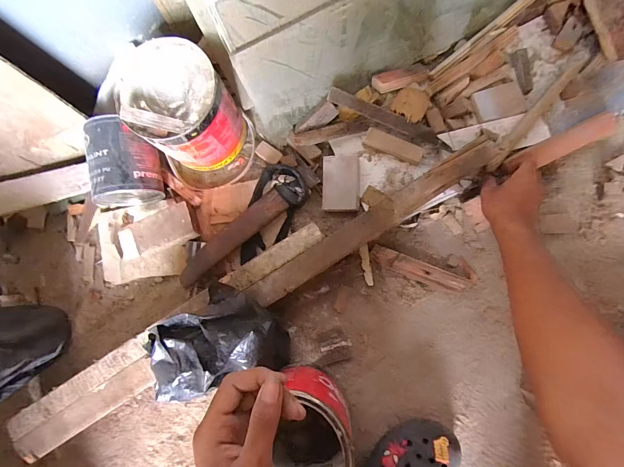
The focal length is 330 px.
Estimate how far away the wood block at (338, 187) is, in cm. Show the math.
Opposite edges: (341, 155), (341, 211)
Real size ~ 9.9 cm
Size in pixels = 211 - 155 = 56 px
Depth = focal length * real size / size in pixels = 330 * 9.9 / 56 = 58.3 cm
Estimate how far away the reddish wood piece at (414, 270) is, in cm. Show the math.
Opposite edges: (370, 252), (465, 289)
Real size ~ 16.7 cm
Size in pixels = sqrt((465 - 370)**2 + (289 - 252)**2) = 102 px
Depth = focal length * real size / size in pixels = 330 * 16.7 / 102 = 54.0 cm
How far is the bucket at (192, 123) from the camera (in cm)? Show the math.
Opposite edges: (135, 45), (225, 185)
Real size ~ 27.0 cm
Size in pixels = sqrt((225 - 135)**2 + (185 - 45)**2) = 166 px
Depth = focal length * real size / size in pixels = 330 * 27.0 / 166 = 53.7 cm
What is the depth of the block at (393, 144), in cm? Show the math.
Opposite edges: (364, 135), (422, 159)
Real size ~ 10.9 cm
Size in pixels = sqrt((422 - 364)**2 + (159 - 135)**2) = 63 px
Depth = focal length * real size / size in pixels = 330 * 10.9 / 63 = 57.1 cm
